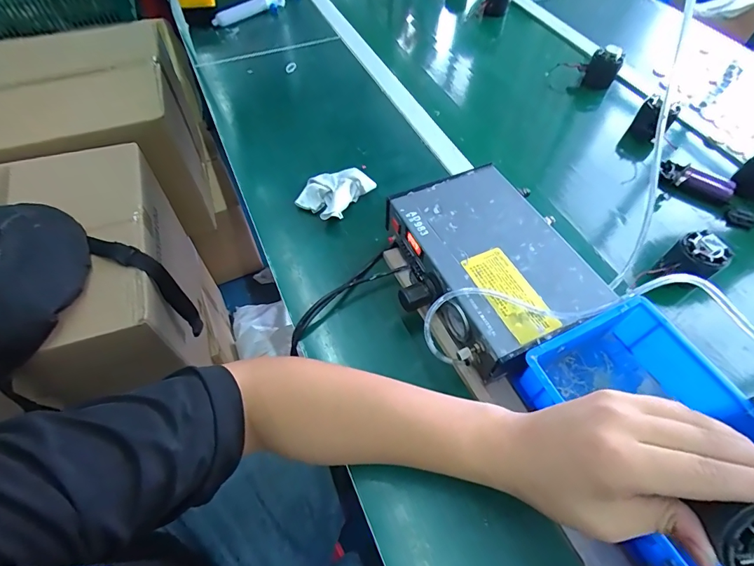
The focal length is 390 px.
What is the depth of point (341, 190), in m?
0.55
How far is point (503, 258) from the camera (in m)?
0.43
